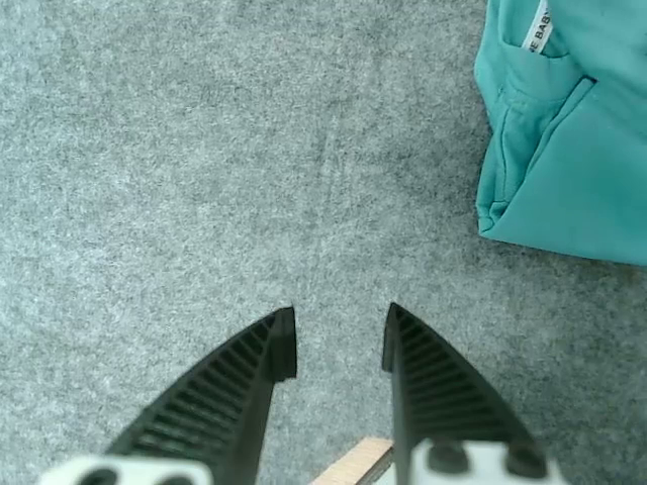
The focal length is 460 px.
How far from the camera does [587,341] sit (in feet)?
0.756

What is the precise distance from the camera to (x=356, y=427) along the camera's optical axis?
0.246 m

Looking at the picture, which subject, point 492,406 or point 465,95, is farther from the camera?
point 465,95

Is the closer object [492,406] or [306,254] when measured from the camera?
[492,406]

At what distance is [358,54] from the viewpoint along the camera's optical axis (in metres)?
0.234

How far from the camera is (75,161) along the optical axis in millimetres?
259

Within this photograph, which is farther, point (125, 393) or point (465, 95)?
point (125, 393)

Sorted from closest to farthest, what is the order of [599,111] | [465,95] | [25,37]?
[599,111], [465,95], [25,37]

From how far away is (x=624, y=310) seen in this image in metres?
0.227

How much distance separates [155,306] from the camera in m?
0.258

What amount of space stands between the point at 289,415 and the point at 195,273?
0.309ft

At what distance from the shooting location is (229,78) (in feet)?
0.800

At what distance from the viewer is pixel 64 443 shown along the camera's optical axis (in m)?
0.270

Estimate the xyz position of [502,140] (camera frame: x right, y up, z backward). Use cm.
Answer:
(8.3, 4.6, -20.8)

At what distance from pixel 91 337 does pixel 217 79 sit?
0.536ft

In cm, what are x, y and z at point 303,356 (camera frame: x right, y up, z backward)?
(-1.0, -6.2, -24.9)

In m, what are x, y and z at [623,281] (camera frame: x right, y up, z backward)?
(0.150, -0.019, -0.227)

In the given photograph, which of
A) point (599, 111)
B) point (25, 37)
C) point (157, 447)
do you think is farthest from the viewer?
point (25, 37)

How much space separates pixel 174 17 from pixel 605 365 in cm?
28.7

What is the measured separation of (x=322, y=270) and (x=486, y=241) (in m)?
0.086

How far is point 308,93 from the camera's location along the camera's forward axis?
0.784 feet

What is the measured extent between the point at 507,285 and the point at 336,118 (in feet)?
0.404

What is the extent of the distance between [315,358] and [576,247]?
0.140 metres
